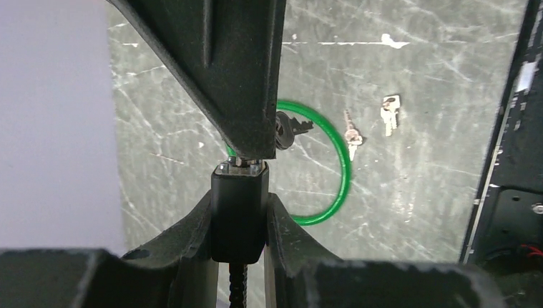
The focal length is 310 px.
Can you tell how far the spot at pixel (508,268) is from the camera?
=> 32.9 cm.
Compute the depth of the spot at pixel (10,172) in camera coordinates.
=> 55.1 cm.
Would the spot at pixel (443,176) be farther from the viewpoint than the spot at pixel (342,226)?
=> No.
